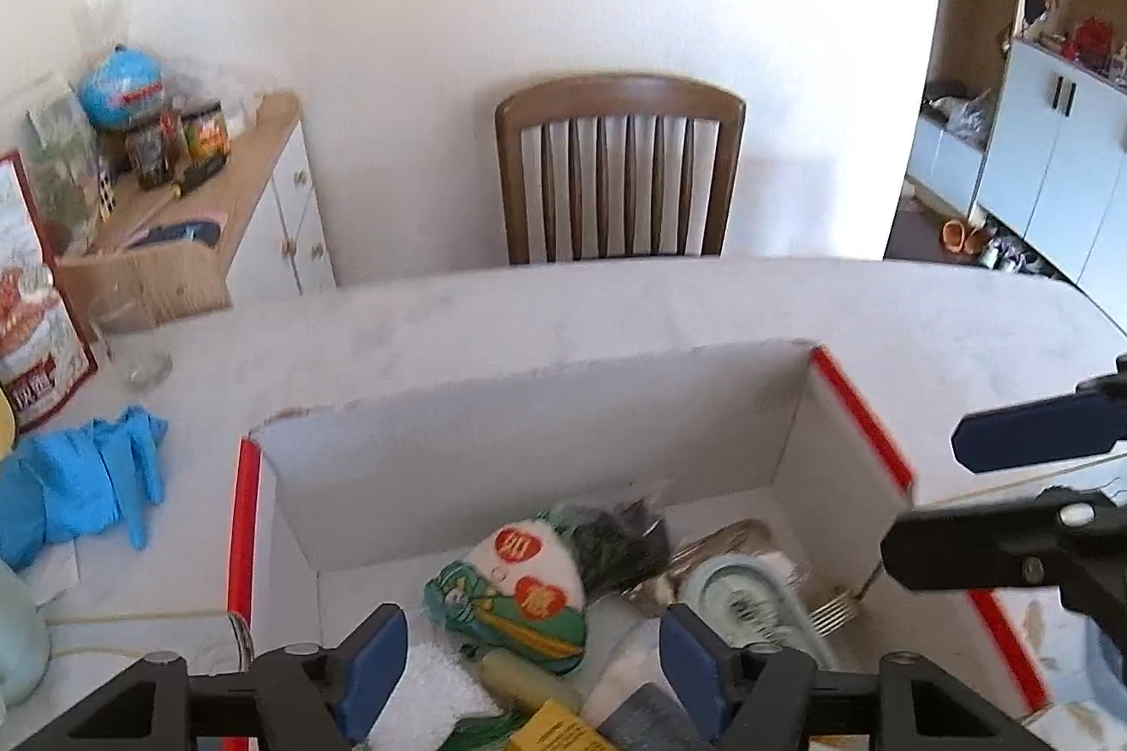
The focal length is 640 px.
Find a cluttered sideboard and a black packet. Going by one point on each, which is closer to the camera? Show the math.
Cluttered sideboard: pixel (234, 236), depth ~ 58.9 cm
Black packet: pixel (619, 545), depth ~ 31.2 cm
Comparison: 31.2 < 58.9
Answer: black packet
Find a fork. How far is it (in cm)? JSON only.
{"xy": [833, 613], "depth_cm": 27.7}
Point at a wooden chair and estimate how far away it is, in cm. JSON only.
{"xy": [620, 100], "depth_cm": 96.2}
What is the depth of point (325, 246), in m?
1.094
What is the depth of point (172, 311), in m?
0.528
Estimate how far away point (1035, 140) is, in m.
1.668
